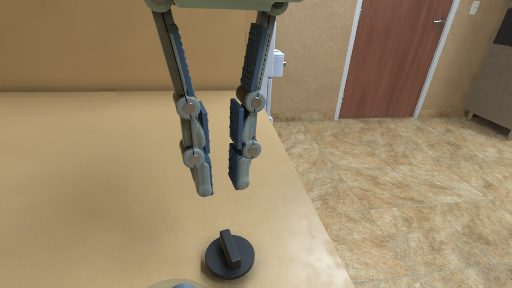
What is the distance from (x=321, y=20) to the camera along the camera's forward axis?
7.886ft

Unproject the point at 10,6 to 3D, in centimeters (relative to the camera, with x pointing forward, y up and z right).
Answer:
(71.2, 36.8, -65.8)

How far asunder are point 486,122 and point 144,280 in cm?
394.2

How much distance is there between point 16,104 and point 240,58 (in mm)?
646

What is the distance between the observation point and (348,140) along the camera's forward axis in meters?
2.517

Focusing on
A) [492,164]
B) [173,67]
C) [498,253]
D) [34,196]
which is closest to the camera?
[173,67]

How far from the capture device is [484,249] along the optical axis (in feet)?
4.728

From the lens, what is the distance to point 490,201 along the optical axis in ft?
5.919

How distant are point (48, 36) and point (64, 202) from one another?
0.613m

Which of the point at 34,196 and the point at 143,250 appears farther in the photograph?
the point at 34,196

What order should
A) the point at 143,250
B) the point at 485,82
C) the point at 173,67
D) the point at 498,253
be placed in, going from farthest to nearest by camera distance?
the point at 485,82, the point at 498,253, the point at 143,250, the point at 173,67

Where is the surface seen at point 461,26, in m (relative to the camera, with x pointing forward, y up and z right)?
(2.642, 1.168, 2.042)

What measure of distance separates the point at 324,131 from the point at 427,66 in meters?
1.332

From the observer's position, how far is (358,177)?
1987 millimetres

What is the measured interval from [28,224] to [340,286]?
0.413 meters

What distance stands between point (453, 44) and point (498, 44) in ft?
1.385

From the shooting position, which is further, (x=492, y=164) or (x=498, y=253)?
(x=492, y=164)

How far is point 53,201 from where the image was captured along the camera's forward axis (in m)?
0.402

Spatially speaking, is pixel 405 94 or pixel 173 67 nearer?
pixel 173 67

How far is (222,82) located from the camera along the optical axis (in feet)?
2.957

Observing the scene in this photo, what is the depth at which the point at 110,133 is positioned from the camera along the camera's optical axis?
0.603m

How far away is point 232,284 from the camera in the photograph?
0.978 feet

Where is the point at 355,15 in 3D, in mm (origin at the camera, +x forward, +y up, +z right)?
(2430, 1174, 909)
